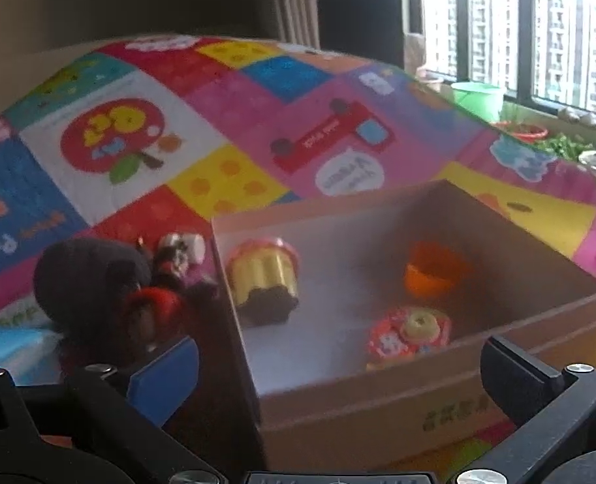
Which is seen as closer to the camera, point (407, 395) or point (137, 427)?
point (137, 427)

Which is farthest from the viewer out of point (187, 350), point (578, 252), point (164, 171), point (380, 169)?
point (380, 169)

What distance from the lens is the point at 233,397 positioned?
26.3 cm

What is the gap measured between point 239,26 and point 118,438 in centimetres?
128.3

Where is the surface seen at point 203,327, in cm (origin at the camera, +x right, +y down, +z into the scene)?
(-5.4, 4.9, 27.5)

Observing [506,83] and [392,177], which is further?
[506,83]

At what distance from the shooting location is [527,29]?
248.7 cm

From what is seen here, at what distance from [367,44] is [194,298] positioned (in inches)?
43.78

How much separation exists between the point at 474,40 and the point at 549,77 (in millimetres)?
715

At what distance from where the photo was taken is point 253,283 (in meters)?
0.325

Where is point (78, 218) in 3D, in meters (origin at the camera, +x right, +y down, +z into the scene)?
(-0.226, -0.022, 0.465)

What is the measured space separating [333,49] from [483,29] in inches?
89.29

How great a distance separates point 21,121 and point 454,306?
1.811 feet

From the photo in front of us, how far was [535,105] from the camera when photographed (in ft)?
8.429

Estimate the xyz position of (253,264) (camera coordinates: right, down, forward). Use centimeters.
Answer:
(-3.0, 1.5, 33.5)

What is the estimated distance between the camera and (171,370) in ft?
0.398

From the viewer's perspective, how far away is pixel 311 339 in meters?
0.326

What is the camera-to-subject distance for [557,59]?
2.445 meters

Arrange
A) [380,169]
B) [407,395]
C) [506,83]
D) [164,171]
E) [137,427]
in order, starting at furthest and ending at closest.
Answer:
[506,83] > [380,169] > [164,171] > [407,395] > [137,427]

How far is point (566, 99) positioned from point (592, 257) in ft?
8.596

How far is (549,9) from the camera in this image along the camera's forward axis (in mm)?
2359

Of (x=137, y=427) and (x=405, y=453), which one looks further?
(x=405, y=453)

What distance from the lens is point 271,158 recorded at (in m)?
0.557
